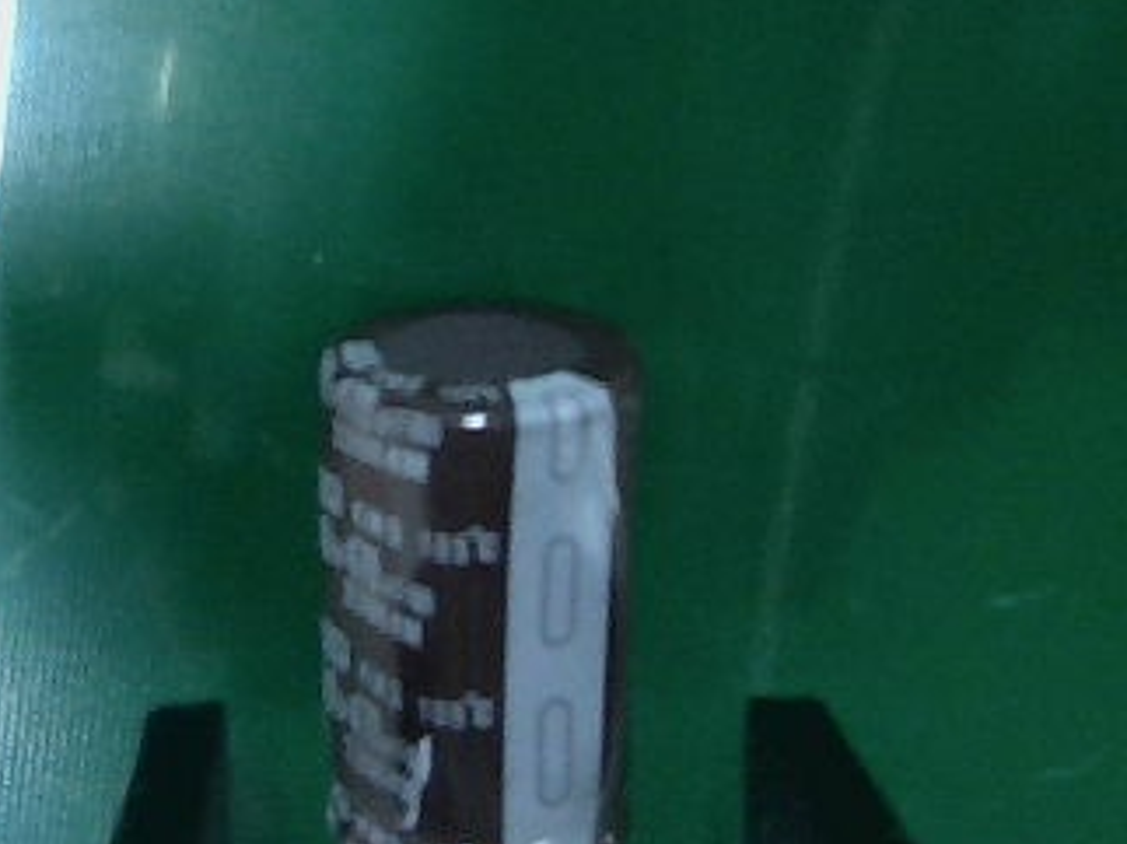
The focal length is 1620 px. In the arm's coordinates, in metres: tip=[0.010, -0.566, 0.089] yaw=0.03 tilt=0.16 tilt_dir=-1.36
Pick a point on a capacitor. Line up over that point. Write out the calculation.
Capacitor: pixel (481, 607)
Going straight down, the gripper lands at: (479, 779)
Error right in the image ≈ 0.000 m
Error up in the image ≈ 0.019 m
Image right, in the arm's axes = (cos(yaw), sin(yaw)) = (cos(0.03), sin(0.03)) = (1.000, 0.030)
Image up, in the arm's axes = (-sin(yaw), cos(yaw)) = (-0.030, 1.000)
Move = error right · image right + error up · image up = 0.000 · (1.000, 0.030) + 0.019 · (-0.030, 1.000) = (-0.001, 0.019) m
New position = tip + move = (0.010, -0.566) + (-0.001, 0.019) = (0.009, -0.547) m
Distance to move = √((-0.001)² + 0.019²) = 0.019 m
Lined up before the move (within 0.02 m)? 0.019 < 0.02, so yes
